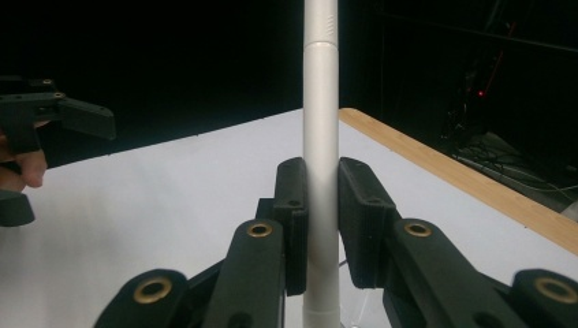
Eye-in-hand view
The camera is separated from the spot at (146, 159) by 42.6 centimetres.
From the lens, the spot at (226, 183) is about 39.1 centimetres away.
The spot at (455, 130) appears at a camera distance of 181.3 centimetres.
The spot at (463, 161) and the spot at (146, 234) sit about 190.7 centimetres from each other.
A string stretched from the spot at (368, 257) to the spot at (226, 183) would measure 33.3 centimetres.
